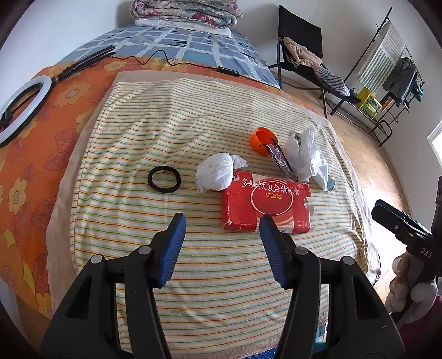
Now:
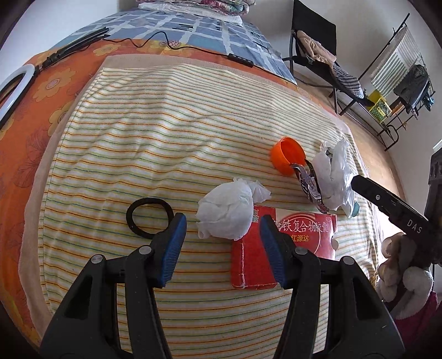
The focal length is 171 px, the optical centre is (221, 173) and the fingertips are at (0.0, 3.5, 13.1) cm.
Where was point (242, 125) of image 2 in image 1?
[227, 122]
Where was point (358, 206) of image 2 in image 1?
[335, 182]
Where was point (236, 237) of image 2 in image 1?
[222, 186]
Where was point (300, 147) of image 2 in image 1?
[273, 134]
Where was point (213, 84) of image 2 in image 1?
[205, 93]
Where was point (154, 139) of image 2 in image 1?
[165, 132]
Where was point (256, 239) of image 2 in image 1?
[238, 193]
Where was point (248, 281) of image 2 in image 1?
[233, 219]
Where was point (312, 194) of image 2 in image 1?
[281, 165]
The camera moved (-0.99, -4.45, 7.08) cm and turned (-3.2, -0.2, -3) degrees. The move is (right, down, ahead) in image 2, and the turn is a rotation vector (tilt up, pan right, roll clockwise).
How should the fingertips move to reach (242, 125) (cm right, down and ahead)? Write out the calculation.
Same point in image 1: (227, 122)
Lens distortion: too large to triangulate
Estimated depth ≈ 21.8 cm
Right of the camera ≈ 2.7 cm
Down from the camera ≈ -6.4 cm
From the fingertips = (right, down, depth) - fingertips = (2.7, -6.4, 21.8) - (0.0, 3.5, 13.1) = (2.7, -9.9, 8.7) cm
Is that point where the fingertips would close? no
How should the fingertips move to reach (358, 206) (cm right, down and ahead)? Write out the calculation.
Same point in image 1: (335, 182)
Lens distortion: too large to triangulate
Estimated depth ≈ 22.4 cm
Right of the camera ≈ 24.2 cm
Down from the camera ≈ 5.8 cm
From the fingertips = (right, down, depth) - fingertips = (24.2, 5.8, 22.4) - (0.0, 3.5, 13.1) = (24.2, 2.3, 9.3) cm
Is that point where the fingertips would close? no
